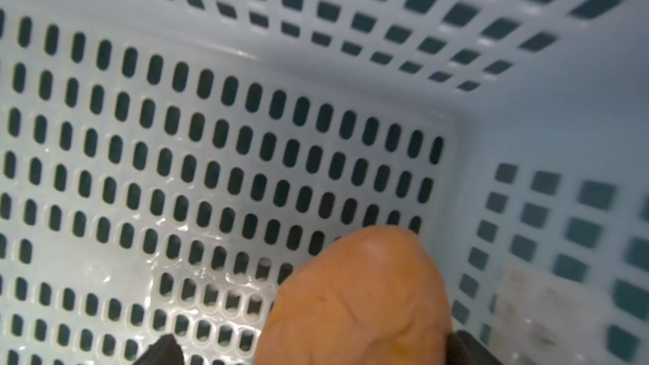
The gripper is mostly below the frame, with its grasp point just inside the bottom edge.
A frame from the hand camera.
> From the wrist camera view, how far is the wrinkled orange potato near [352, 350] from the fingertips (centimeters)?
1.8 cm
